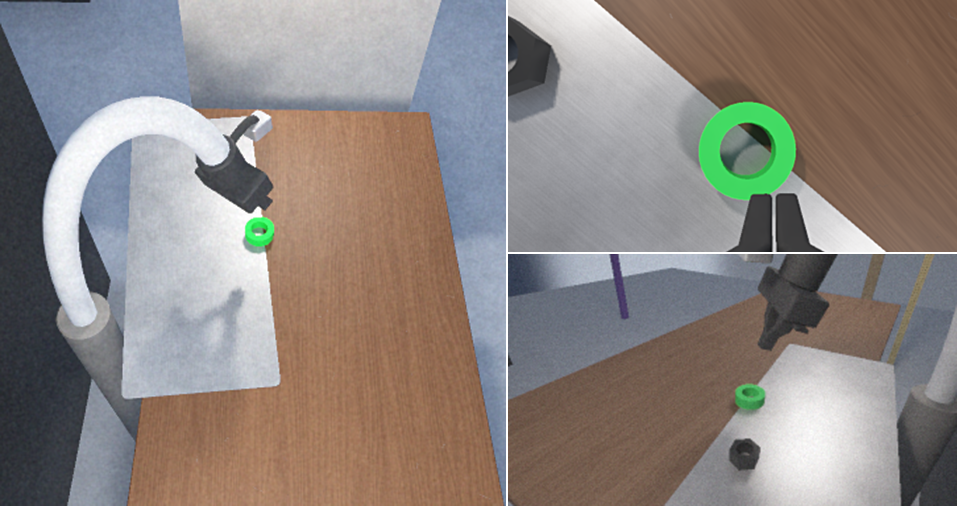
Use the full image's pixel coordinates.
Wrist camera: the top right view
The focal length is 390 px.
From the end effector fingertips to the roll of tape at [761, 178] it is 86 mm.
